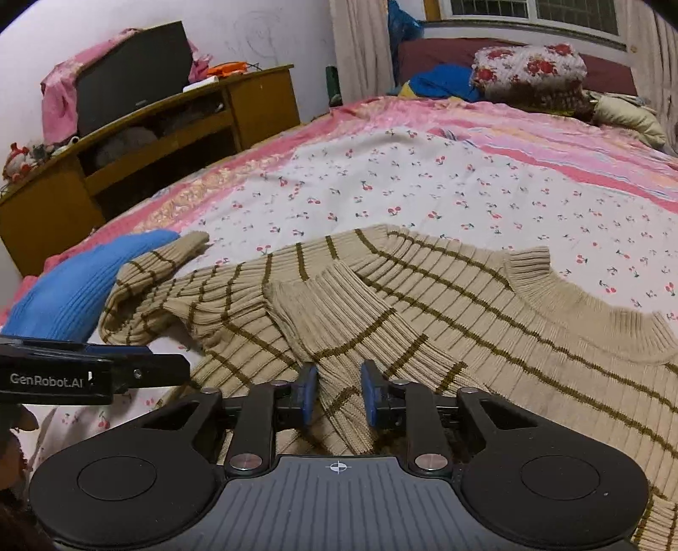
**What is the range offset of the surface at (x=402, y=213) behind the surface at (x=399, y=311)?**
Looks like 12.2 centimetres.

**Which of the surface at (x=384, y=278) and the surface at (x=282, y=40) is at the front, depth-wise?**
Going with the surface at (x=384, y=278).

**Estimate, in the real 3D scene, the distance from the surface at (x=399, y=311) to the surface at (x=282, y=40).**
About 217.4 centimetres.

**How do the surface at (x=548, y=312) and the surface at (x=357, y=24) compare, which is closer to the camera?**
That's the surface at (x=548, y=312).

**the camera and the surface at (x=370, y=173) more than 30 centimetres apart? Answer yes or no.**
Yes

